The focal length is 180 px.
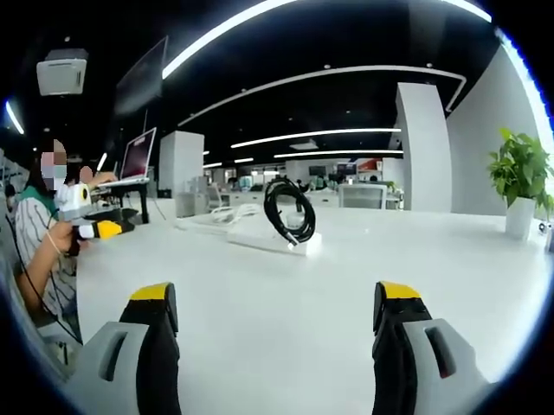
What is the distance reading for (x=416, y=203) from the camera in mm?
1926

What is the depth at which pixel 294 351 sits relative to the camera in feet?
0.358

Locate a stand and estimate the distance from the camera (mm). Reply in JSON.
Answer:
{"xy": [144, 204], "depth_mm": 808}

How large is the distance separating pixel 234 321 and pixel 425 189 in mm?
2685

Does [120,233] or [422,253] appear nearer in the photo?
[422,253]

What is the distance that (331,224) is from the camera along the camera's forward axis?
0.606 metres

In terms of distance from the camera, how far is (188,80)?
234.0 cm

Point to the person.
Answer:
(31,251)

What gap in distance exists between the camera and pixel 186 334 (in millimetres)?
118

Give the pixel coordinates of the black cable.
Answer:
(290, 211)

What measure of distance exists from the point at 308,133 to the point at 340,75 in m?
2.250

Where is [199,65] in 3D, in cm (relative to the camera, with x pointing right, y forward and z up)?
(-116.9, 199.3, 218.7)

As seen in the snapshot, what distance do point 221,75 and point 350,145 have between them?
384.1 cm

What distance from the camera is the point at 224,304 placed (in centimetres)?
17.4

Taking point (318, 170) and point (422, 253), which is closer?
point (422, 253)

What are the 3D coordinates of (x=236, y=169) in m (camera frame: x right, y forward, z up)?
(-1.128, 5.149, 1.114)

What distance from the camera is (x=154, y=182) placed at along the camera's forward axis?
4.661 meters

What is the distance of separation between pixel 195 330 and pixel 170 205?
87.67 inches

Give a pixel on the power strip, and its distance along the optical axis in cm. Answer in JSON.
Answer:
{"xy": [259, 239], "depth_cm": 37.0}

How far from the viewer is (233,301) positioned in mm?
183

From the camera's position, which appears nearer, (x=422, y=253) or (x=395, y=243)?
(x=422, y=253)
